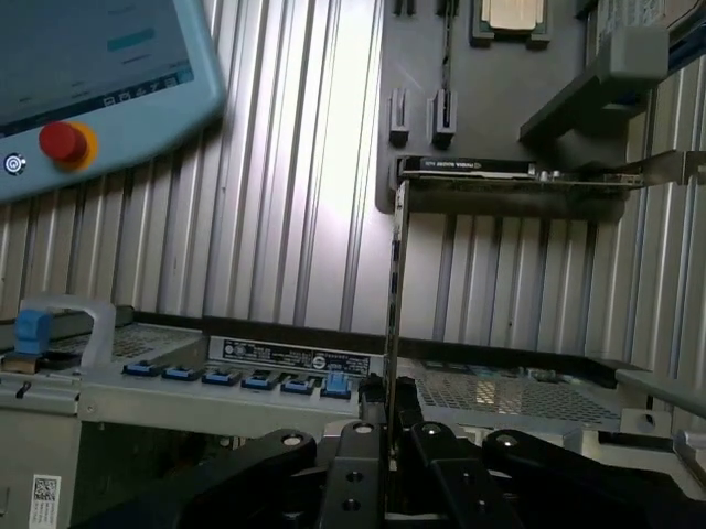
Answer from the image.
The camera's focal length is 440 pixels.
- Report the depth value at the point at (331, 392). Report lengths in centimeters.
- 22.0 centimeters
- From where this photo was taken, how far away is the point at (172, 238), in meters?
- 0.367 meters
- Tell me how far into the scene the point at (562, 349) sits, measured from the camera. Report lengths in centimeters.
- 36.1 centimeters
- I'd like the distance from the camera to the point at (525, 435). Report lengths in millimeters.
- 107 millimeters
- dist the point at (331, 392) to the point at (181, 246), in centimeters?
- 21.5 centimeters
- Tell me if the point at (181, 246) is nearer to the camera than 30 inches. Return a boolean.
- true
